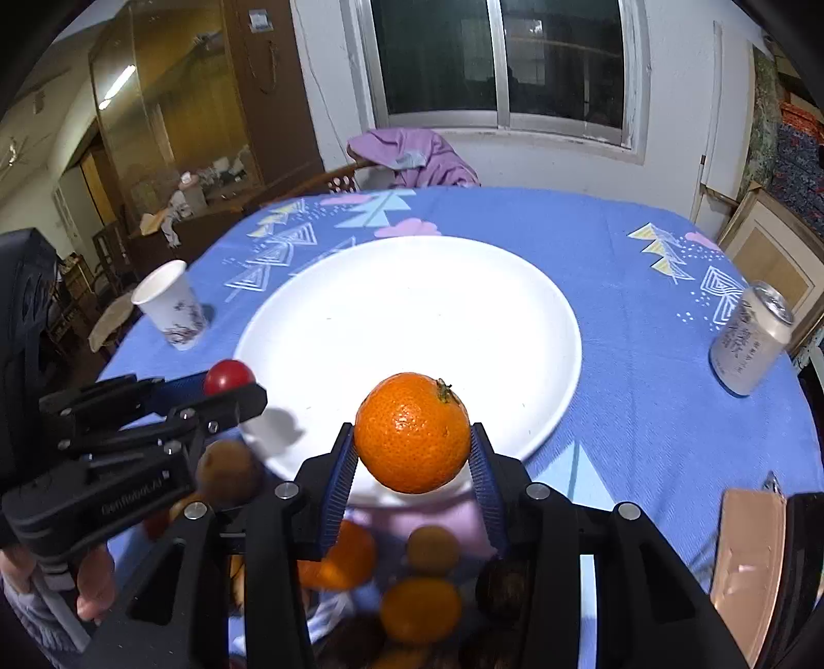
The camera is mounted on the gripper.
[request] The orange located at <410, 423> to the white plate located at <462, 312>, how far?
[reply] 17.5 centimeters
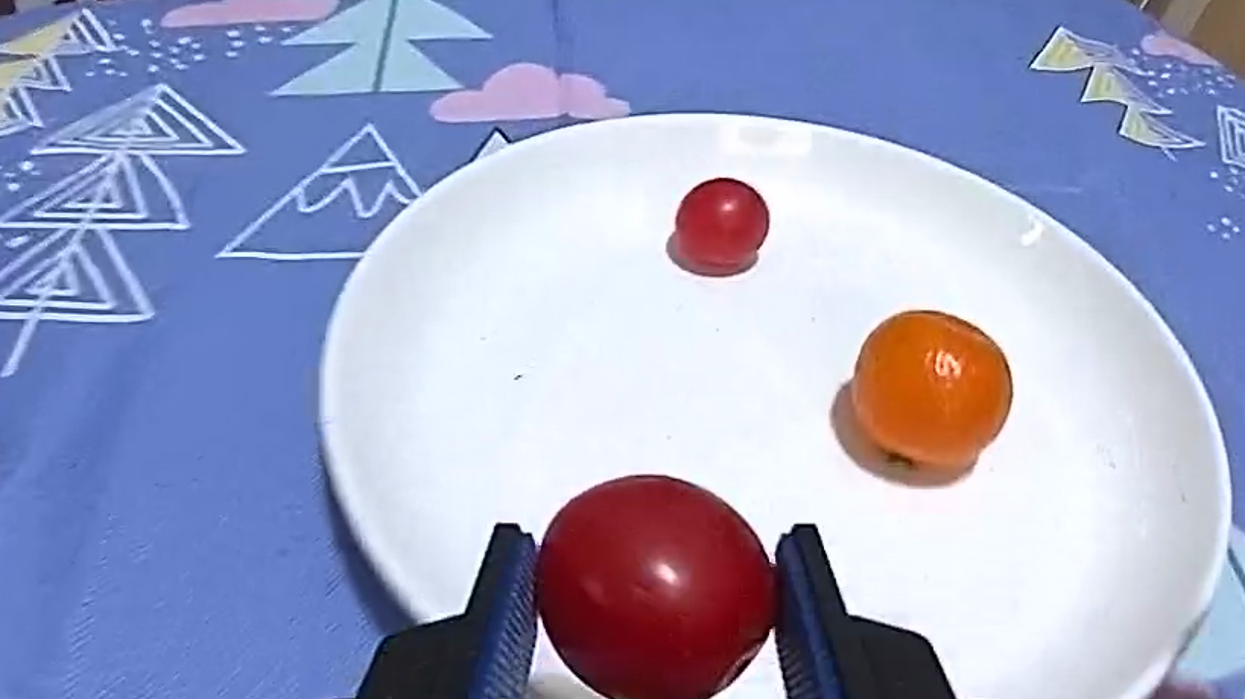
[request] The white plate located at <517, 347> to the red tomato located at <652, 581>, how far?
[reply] 17.7 centimeters
